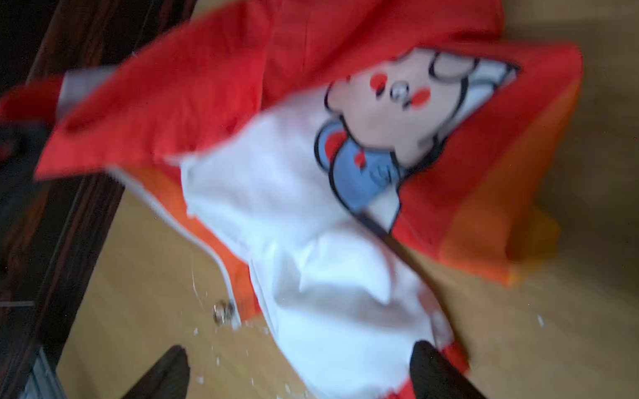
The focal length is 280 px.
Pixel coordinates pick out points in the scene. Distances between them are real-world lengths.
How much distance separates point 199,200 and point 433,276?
0.187 meters

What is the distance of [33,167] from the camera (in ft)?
0.403

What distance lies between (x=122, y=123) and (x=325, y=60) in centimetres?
13.5

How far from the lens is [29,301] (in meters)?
0.445

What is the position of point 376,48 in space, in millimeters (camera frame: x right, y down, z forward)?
(40, -101, 203)

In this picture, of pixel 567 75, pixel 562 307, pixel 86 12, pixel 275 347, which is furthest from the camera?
pixel 86 12

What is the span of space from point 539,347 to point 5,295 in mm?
694

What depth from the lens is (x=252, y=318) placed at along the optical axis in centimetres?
27.6

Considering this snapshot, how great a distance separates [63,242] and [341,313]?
0.553 m

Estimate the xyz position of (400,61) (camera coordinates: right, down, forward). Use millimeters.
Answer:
(57, -92, 204)

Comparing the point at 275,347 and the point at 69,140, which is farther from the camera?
the point at 275,347

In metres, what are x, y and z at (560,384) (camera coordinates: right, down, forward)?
(0.135, 0.099, 0.171)

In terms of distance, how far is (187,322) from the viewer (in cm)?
31.9

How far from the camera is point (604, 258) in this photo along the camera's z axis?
175 mm

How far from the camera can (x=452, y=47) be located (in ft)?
0.634

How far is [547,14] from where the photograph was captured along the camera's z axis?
21.9 cm

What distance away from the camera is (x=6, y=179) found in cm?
11.8

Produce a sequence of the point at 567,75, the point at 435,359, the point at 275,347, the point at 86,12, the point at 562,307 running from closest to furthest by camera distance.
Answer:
the point at 435,359
the point at 567,75
the point at 562,307
the point at 275,347
the point at 86,12

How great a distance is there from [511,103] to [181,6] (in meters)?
0.629

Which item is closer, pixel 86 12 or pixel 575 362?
pixel 575 362

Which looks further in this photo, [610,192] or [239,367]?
[239,367]

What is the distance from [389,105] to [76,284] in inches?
25.00

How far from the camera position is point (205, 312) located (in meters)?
0.310
